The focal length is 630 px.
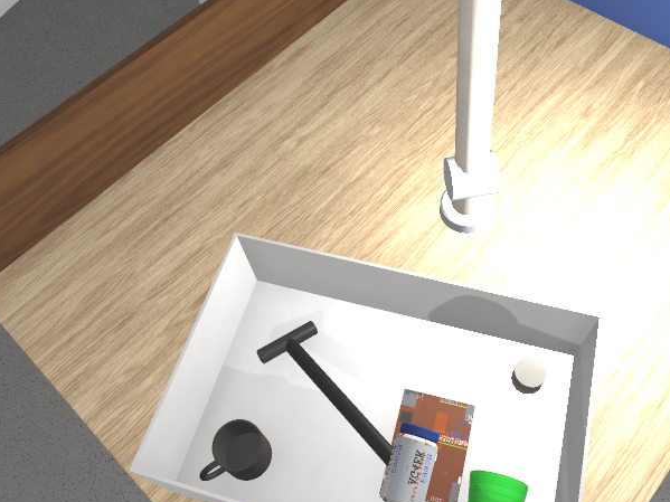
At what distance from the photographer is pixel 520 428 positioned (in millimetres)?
1023

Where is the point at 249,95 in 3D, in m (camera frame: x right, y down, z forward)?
(-0.195, -0.356, 1.451)

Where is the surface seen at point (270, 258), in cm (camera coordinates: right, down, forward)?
(-11.3, 1.4, 110.4)

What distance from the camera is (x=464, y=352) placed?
1096 mm

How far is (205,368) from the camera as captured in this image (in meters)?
1.058

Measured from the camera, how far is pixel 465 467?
1002 millimetres

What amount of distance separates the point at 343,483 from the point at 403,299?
31.6cm

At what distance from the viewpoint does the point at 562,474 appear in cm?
95.2

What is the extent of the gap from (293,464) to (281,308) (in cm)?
28.3

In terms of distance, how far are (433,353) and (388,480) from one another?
0.927 feet

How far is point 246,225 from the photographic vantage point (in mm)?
1276

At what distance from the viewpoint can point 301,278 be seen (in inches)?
44.85

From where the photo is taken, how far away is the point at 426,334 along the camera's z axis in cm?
111.9

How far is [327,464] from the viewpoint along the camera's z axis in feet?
3.370

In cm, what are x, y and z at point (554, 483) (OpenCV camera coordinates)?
(34.3, 36.4, 97.7)
